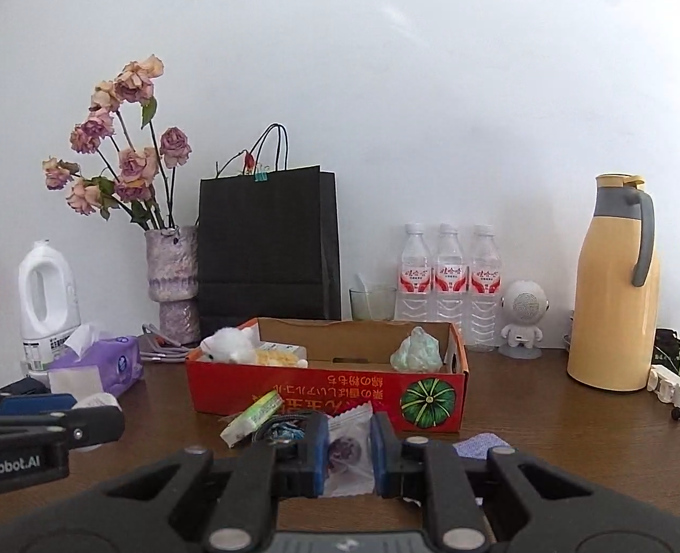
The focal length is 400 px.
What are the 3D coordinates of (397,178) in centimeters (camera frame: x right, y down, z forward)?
(10.5, -18.3, 72.0)

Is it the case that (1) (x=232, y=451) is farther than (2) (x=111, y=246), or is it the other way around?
(2) (x=111, y=246)

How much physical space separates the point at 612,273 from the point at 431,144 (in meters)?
0.395

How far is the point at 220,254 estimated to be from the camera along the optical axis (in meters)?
0.708

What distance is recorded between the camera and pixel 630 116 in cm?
58.9

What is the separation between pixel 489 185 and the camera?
0.680 m

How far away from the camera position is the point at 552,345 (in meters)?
0.679

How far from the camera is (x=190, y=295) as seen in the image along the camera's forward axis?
0.746 metres

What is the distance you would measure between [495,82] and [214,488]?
783 millimetres

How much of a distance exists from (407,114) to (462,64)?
154 millimetres

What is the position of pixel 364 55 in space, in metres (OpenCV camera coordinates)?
(0.046, -0.445, 0.706)

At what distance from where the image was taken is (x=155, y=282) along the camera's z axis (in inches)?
28.97

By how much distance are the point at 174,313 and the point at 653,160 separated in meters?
1.019

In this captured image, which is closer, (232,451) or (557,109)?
(232,451)

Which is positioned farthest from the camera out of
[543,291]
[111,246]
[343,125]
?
[111,246]

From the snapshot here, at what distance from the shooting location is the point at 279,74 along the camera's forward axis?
2.463ft

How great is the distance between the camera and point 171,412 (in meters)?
0.450

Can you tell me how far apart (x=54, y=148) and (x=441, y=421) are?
1.239m

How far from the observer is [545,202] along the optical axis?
2.158ft

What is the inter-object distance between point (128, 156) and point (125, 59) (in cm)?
48.2

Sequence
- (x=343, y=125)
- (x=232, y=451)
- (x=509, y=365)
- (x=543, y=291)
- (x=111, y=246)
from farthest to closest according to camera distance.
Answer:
(x=111, y=246) > (x=343, y=125) > (x=543, y=291) > (x=509, y=365) > (x=232, y=451)

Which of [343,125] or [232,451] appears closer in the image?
[232,451]

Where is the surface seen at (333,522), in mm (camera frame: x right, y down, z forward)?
(-6, 185, 259)
